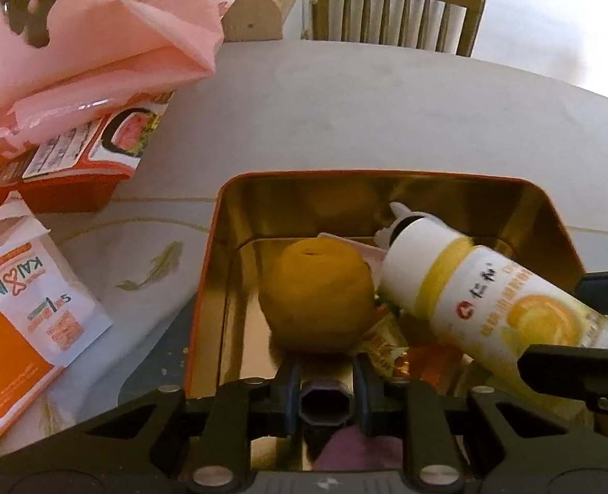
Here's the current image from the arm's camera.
straight-line distance the surface at (400, 11) to the red box @ (47, 195): 98.1cm
straight-line distance the surface at (189, 136) to the surface at (90, 217): 11.5cm
straight-line distance the surface at (577, 392) to the surface at (281, 291): 12.0cm
straight-line distance the surface at (91, 194) to the surface at (214, 373): 18.4cm
lens-to-red box @ (47, 195) distance: 25.7cm
the surface at (90, 217) depth (from camera): 27.0cm
closest to lens, the surface at (189, 136) or the surface at (91, 194): The surface at (91, 194)
the surface at (400, 11) range from camera: 88.3cm
